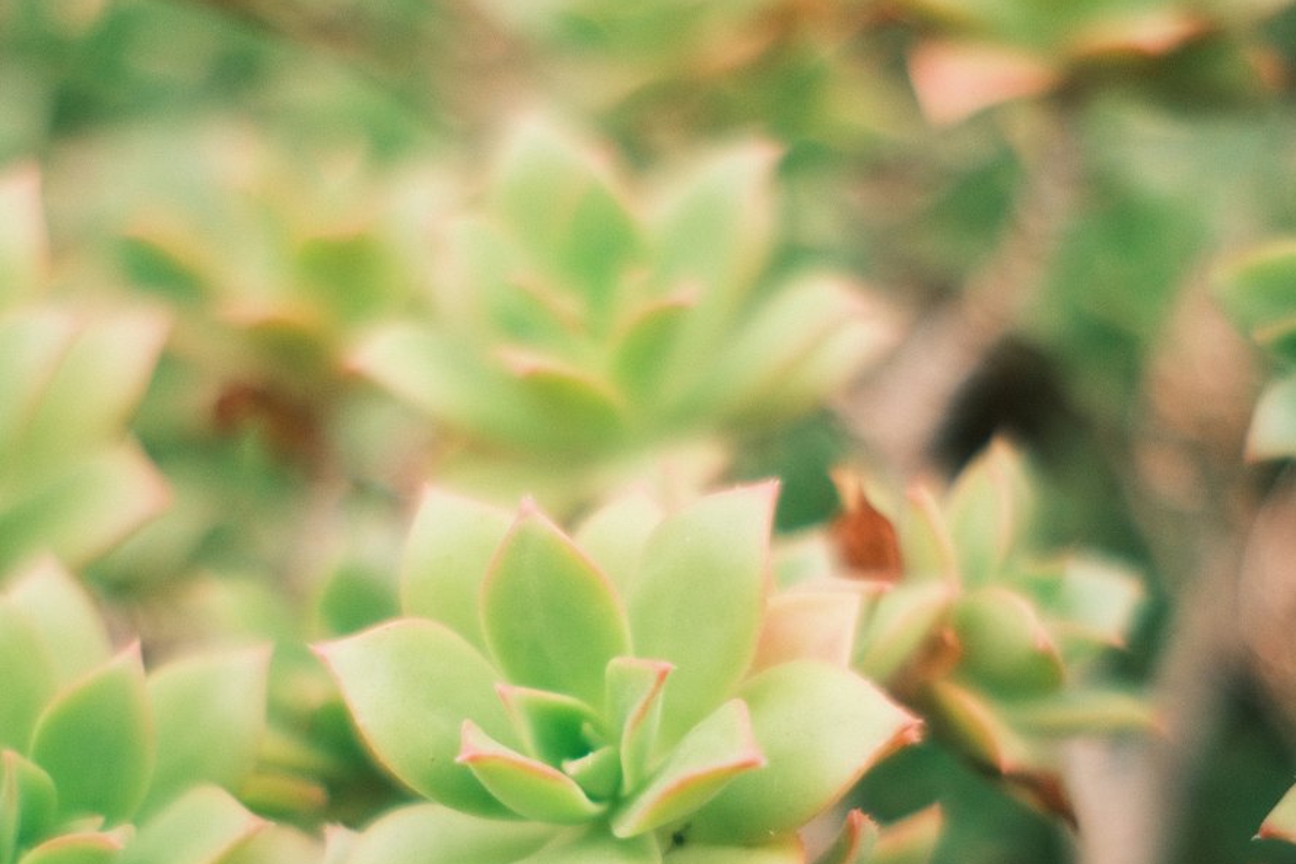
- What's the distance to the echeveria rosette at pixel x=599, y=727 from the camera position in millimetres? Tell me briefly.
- The depth is 327 millimetres.
